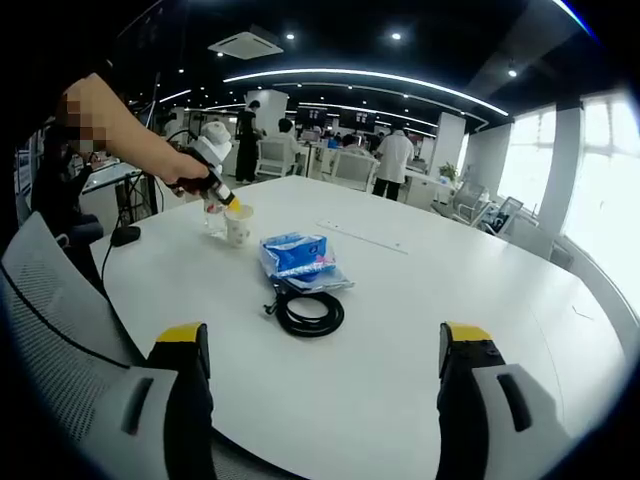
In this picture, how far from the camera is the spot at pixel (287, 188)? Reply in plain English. The spot at pixel (287, 188) sits 87.9 cm from the camera.
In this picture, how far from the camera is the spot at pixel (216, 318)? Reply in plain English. The spot at pixel (216, 318) sits 26.6 cm from the camera.
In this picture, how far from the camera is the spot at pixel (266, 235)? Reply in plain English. The spot at pixel (266, 235) sits 50.2 cm from the camera.
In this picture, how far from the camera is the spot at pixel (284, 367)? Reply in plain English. The spot at pixel (284, 367) sits 22.6 cm from the camera.
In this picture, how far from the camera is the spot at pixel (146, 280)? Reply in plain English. The spot at pixel (146, 280) sits 27.9 cm from the camera.
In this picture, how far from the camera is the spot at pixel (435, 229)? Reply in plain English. The spot at pixel (435, 229) sits 78.1 cm from the camera.
